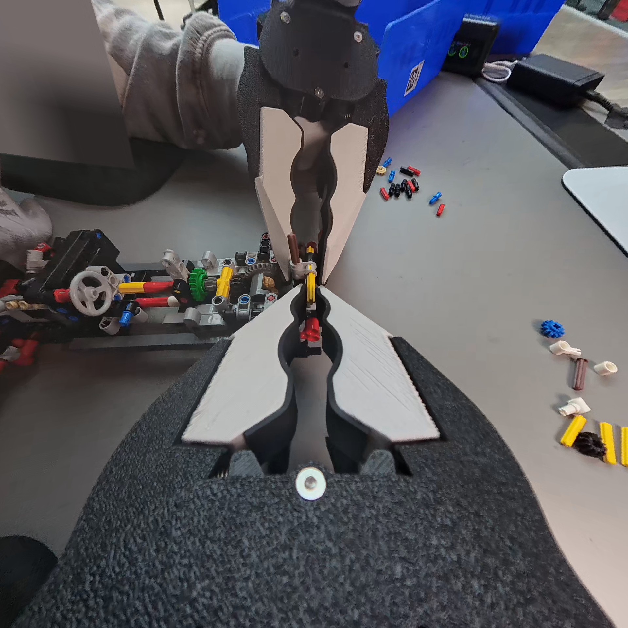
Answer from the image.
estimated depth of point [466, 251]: 23.8 cm
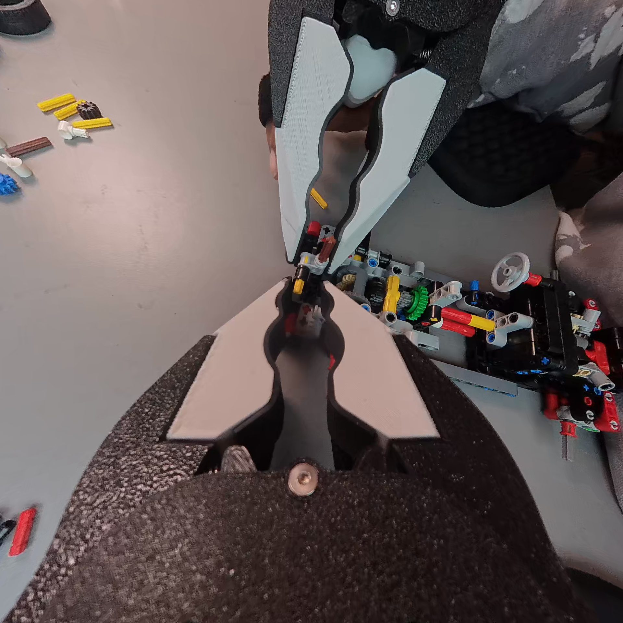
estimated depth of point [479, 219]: 23.1 cm
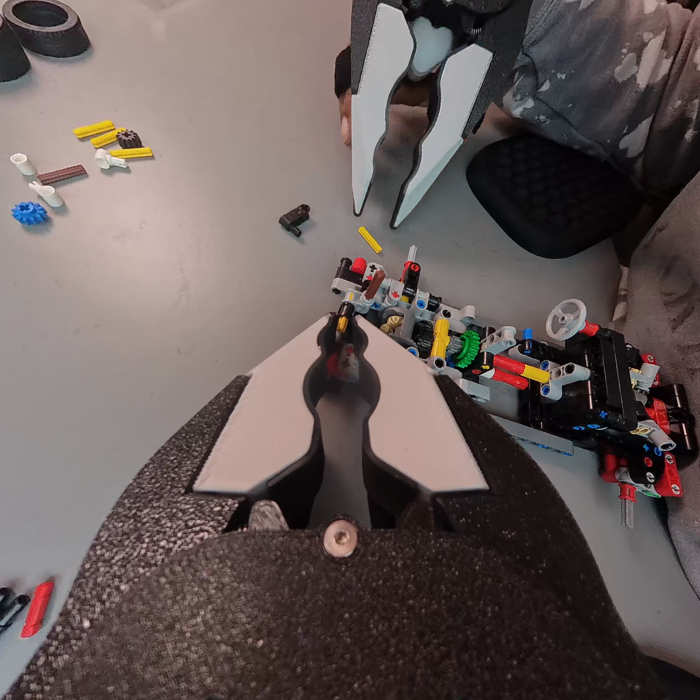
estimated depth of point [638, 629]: 15.6 cm
